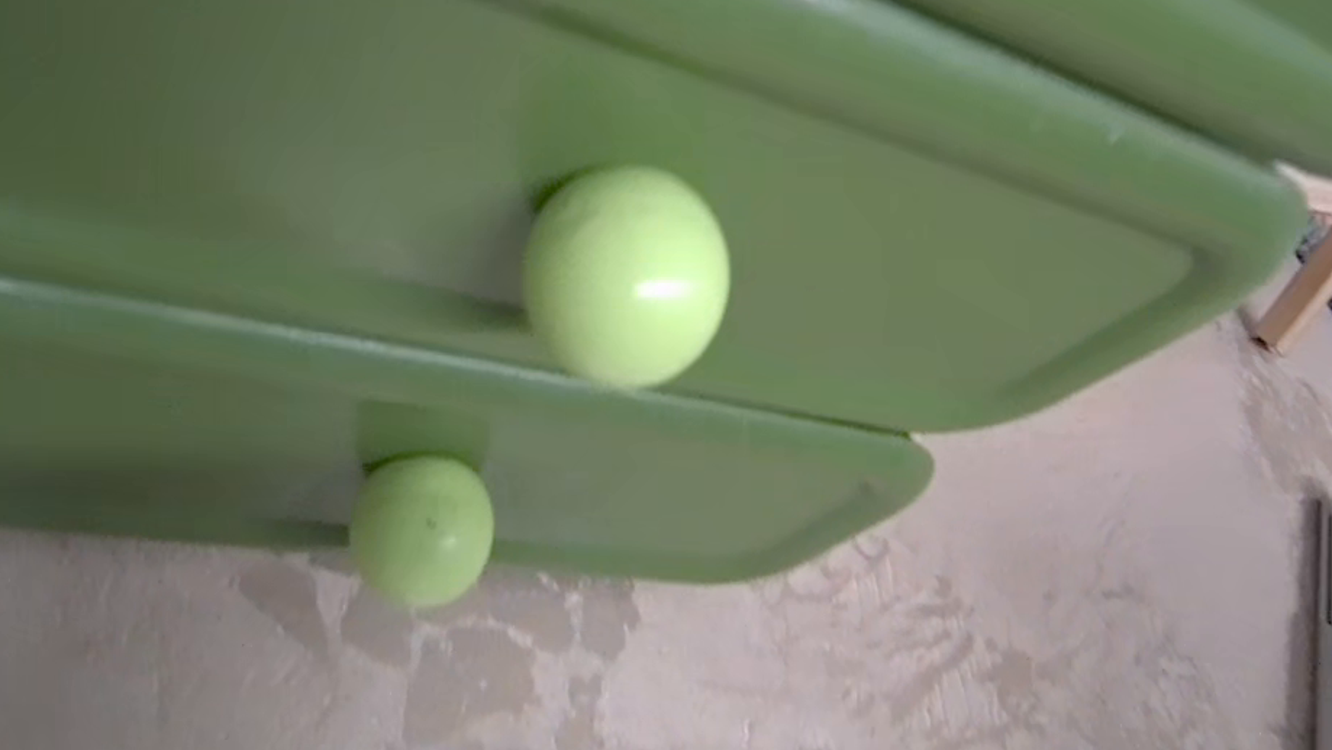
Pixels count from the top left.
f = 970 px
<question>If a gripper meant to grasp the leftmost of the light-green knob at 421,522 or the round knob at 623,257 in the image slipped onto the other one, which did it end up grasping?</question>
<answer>The round knob.</answer>
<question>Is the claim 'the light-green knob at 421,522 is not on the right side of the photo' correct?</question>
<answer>Yes.</answer>
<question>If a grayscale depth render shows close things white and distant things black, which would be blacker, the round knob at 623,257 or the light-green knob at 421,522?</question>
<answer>The light-green knob.</answer>
